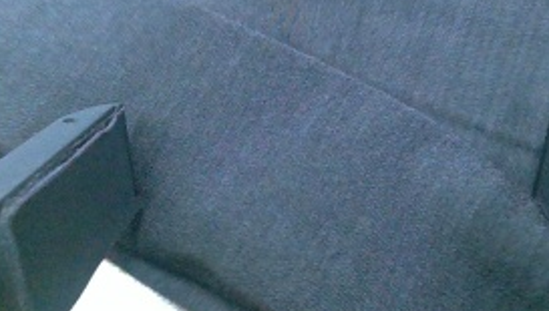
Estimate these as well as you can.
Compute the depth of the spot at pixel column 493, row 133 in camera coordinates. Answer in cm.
10.9 centimetres.

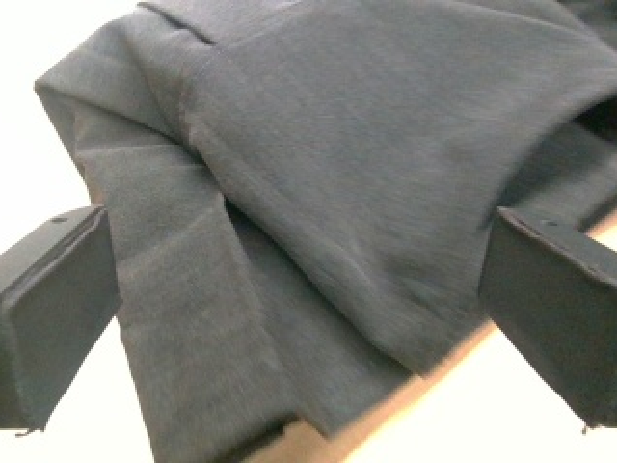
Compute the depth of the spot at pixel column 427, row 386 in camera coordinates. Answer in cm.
15.7 centimetres.

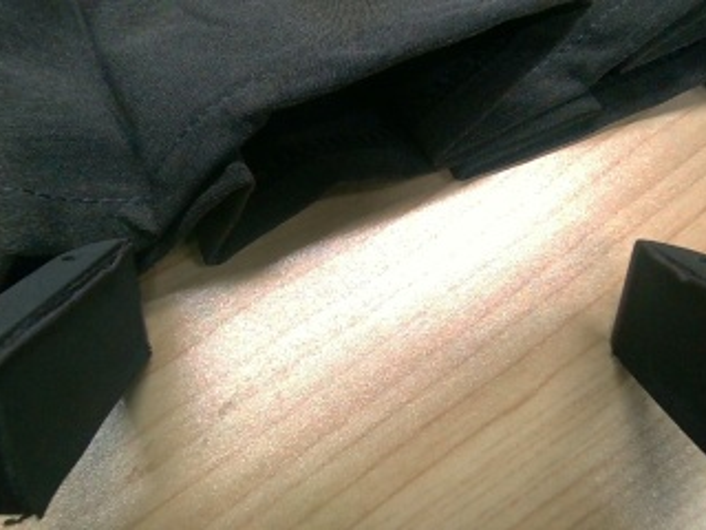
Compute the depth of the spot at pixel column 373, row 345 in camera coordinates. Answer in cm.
12.0 centimetres.

